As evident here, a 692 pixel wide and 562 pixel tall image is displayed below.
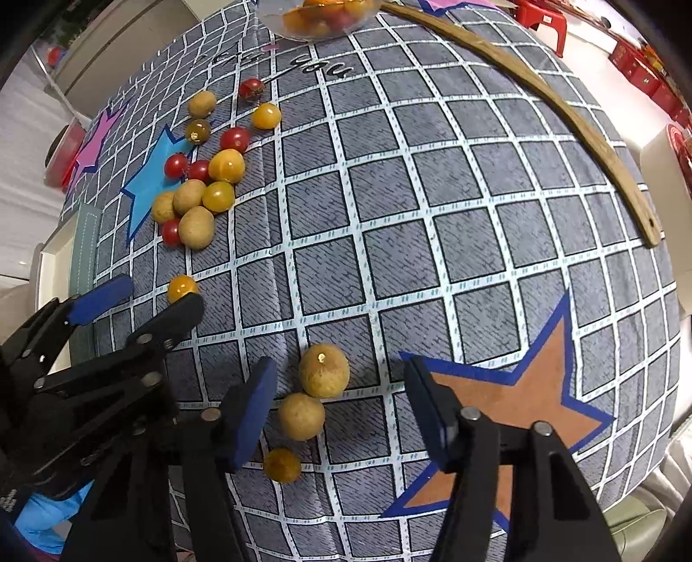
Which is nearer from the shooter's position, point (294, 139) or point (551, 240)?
point (551, 240)

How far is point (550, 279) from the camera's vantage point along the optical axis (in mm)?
115

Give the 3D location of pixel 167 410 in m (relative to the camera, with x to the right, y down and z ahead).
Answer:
(-0.065, 0.044, 0.078)

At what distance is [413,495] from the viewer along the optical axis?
117mm

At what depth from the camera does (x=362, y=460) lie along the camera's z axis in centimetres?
12.7

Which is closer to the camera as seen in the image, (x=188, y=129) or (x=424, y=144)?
(x=424, y=144)

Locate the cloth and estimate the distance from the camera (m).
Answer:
(320, 67), 0.162 m

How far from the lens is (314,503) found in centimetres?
12.7

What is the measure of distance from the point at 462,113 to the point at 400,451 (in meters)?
0.214

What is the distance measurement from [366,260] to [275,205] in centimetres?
6.6

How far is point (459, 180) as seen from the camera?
0.432ft

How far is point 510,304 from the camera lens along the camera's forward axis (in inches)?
4.71

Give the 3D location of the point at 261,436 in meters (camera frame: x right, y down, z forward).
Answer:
(-0.048, 0.086, 0.140)

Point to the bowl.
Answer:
[318,19]

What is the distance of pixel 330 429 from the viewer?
13.2 centimetres

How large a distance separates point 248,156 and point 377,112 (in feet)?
0.311

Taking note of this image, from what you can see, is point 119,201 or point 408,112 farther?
point 119,201

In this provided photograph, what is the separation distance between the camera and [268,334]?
0.473 feet

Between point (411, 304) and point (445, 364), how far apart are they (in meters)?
0.035
